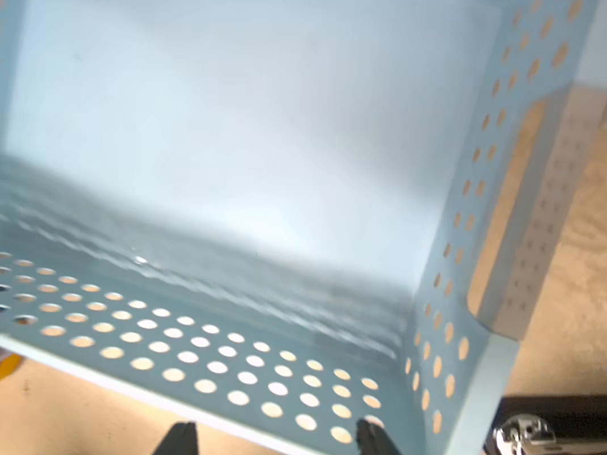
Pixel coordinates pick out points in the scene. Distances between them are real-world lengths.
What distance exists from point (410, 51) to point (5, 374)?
12.38 inches

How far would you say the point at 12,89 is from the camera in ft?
0.751

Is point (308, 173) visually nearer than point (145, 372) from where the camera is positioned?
No

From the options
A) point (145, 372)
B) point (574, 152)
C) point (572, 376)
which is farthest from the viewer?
point (572, 376)

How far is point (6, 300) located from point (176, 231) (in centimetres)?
9.2

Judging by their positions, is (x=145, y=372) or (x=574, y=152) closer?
(x=574, y=152)

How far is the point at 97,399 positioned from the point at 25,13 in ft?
0.776

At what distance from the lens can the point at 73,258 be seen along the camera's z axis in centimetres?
23.4

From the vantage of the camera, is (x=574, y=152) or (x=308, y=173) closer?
(x=574, y=152)

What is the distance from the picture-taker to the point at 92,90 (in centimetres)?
22.6

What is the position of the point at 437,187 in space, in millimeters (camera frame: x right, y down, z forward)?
(73, -20, 216)

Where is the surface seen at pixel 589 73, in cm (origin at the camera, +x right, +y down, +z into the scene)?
(9.1, -4.6, 13.1)

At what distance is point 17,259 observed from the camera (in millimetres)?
218

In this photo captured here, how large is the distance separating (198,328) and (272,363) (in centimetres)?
4.4

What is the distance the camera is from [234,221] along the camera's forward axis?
0.226 meters

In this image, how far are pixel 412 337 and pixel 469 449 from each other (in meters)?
0.071

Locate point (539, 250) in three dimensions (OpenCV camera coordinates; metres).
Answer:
(0.079, 0.007, 0.135)

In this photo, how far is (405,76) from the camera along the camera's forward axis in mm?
212

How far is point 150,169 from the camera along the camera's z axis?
8.94 inches

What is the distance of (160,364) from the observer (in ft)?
0.552

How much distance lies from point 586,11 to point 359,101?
0.336 feet

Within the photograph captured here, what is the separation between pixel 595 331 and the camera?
0.215 meters

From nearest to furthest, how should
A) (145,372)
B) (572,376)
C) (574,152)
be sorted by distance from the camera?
(574,152)
(145,372)
(572,376)
